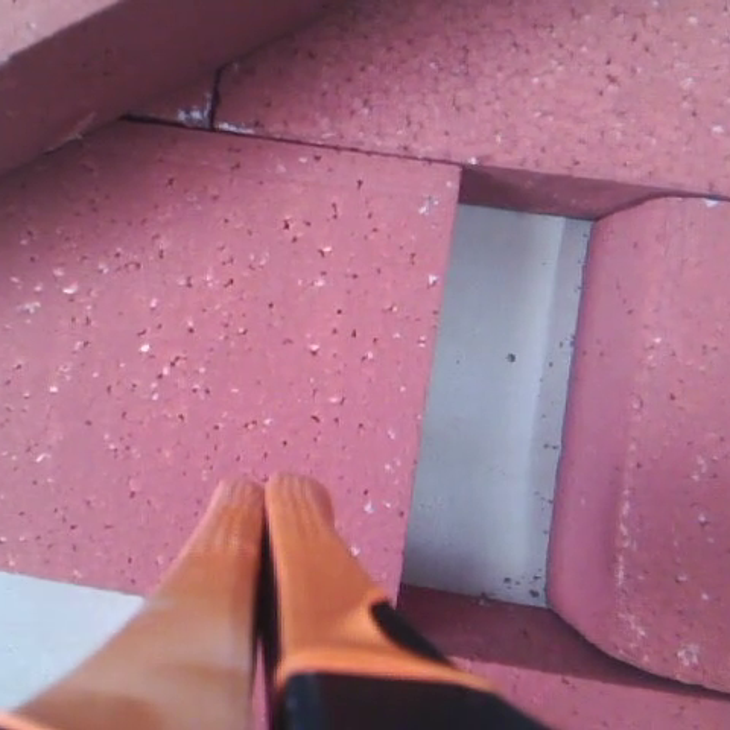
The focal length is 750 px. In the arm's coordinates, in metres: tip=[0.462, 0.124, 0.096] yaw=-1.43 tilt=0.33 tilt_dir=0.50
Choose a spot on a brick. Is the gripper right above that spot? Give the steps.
Brick: at (654, 558)
Spot straight below the gripper: (297, 449)
Offset right in the picture: about 0.086 m
Offset up in the picture: about -0.023 m
Picture right, in the arm's axes = (cos(yaw), sin(yaw)) = (cos(-1.43), sin(-1.43)) = (0.140, -0.990)
Picture up, in the arm's axes = (-sin(yaw), cos(yaw)) = (0.990, 0.140)
Move = offset right * picture right + offset up * picture up = 0.086 * (0.140, -0.990) + (-0.023) * (0.990, 0.140) = (-0.011, -0.088) m
New position = tip + move = (0.462, 0.124) + (-0.011, -0.088) = (0.451, 0.036) m
Length of the move = sqrt((-0.011)^2 + (-0.088)^2) = 0.089 m
Lined up (within 0.02 m)? 0.089 >= 0.02, so no
